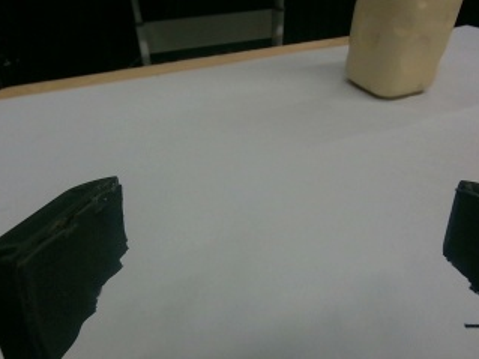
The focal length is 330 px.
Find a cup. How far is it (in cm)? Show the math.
Location: (397, 44)
Edge pixels: (349, 48), (445, 48)
Size in pixels = 445 - 349 = 96 px
Actual size ≈ 9.8 cm
Distance from the camera = focal length · actual size / size in pixels = 330 · 9.8 / 96 = 33.7 cm
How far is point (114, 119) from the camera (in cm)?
31.9
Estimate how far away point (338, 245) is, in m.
0.198
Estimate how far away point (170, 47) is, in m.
1.669
